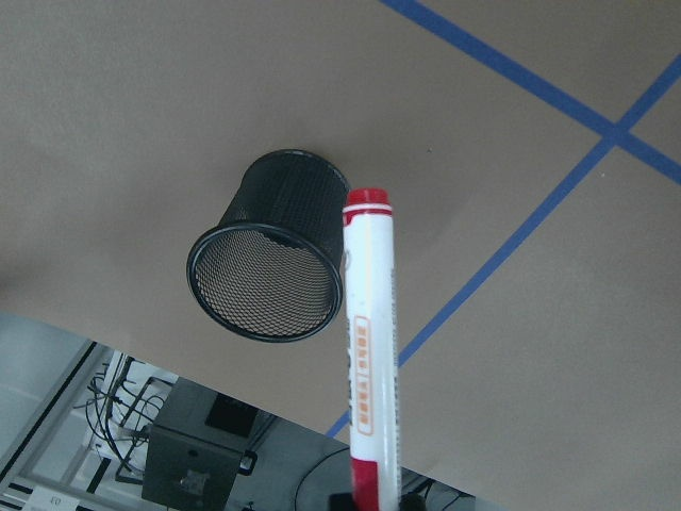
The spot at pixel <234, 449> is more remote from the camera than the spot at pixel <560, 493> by 40 inches.
